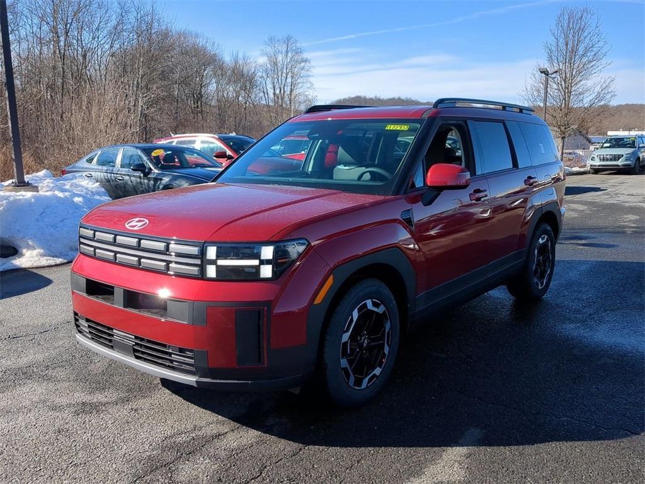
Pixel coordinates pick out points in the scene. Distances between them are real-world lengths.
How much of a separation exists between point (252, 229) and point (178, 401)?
4.54ft

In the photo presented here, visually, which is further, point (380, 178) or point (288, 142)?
point (288, 142)

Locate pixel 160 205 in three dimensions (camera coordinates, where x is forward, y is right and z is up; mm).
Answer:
(3408, -1027, 234)

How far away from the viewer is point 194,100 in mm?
53500

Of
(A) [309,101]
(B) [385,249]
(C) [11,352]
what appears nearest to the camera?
(B) [385,249]

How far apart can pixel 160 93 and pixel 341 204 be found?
3785 cm

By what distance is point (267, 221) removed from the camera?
2.97 meters

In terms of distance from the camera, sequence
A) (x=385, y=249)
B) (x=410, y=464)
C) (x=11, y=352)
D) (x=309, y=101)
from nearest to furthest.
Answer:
(x=410, y=464), (x=385, y=249), (x=11, y=352), (x=309, y=101)

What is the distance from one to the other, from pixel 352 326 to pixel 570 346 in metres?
2.38

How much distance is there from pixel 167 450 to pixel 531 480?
1.92 m

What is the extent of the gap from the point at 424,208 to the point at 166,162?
8.19m

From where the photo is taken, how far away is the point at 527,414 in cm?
339

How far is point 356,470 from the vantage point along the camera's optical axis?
2.78m

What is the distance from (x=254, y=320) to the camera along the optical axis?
278cm

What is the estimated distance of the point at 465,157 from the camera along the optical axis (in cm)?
450

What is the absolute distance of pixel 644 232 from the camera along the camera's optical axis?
1024cm

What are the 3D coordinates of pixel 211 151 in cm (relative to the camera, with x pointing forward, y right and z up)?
(1512, -313, 255)

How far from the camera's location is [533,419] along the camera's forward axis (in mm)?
3330

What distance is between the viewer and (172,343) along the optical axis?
287 cm

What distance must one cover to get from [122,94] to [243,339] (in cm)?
1802

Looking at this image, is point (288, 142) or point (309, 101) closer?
point (288, 142)

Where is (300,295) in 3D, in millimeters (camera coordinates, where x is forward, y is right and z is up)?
(2846, -115, -286)

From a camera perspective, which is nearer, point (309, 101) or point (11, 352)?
point (11, 352)
